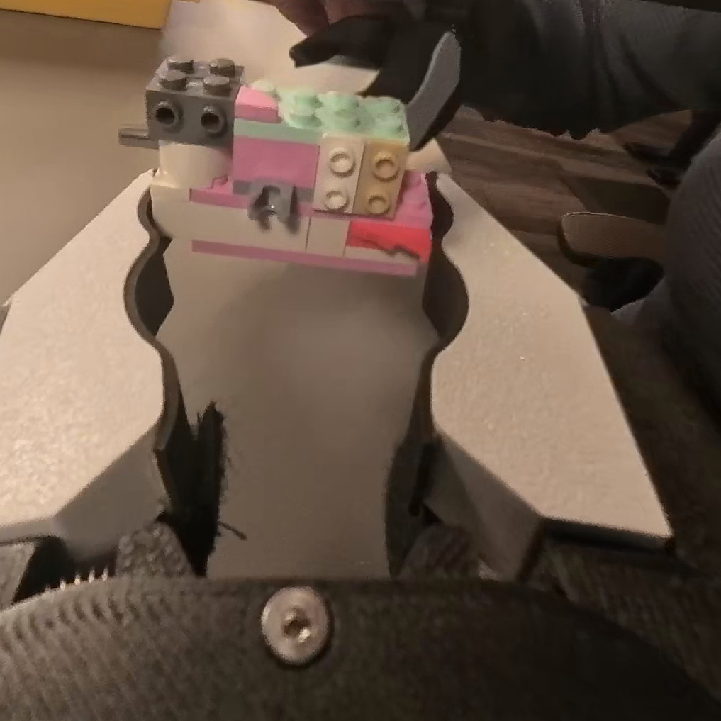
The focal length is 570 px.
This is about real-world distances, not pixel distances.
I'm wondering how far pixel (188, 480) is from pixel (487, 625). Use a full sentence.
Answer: Measured in 3D, the distance from pixel (487, 625) to pixel (188, 480) is 13.5cm.
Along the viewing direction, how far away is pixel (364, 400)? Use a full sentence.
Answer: The range from the camera to pixel (364, 400) is 22.2cm.
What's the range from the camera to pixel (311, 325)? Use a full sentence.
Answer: The distance between the lens and pixel (311, 325) is 23.6cm.
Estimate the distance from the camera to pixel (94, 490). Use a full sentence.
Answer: The z-distance from the camera to pixel (94, 490) is 6.7cm.
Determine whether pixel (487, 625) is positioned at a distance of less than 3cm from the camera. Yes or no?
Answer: no
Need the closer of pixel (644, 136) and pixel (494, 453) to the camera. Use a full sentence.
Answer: For pixel (644, 136) versus pixel (494, 453), closer to the camera is pixel (494, 453).
